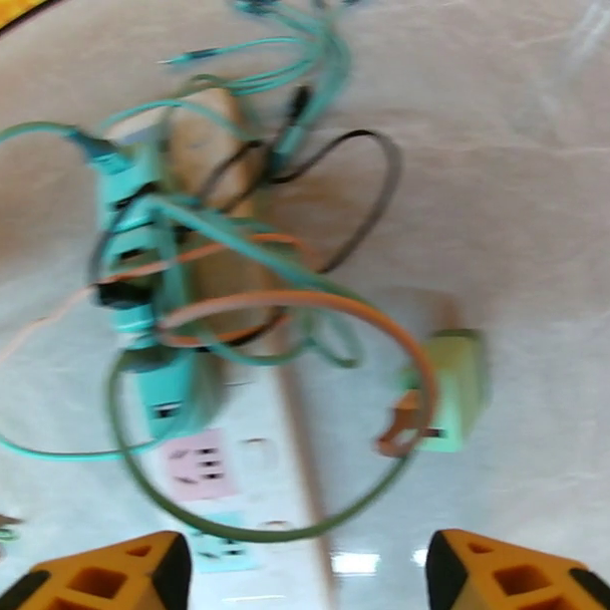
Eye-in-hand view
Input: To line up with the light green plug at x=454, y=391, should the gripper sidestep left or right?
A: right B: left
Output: A
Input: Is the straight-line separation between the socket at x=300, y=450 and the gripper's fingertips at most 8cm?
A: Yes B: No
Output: B
